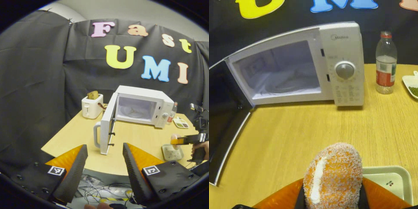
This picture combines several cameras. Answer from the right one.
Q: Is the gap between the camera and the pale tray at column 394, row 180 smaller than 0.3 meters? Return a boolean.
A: true
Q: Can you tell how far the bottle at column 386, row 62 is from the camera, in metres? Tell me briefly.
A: Roughly 0.323 meters.
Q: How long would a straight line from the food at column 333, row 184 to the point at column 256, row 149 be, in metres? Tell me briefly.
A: About 0.305 meters.
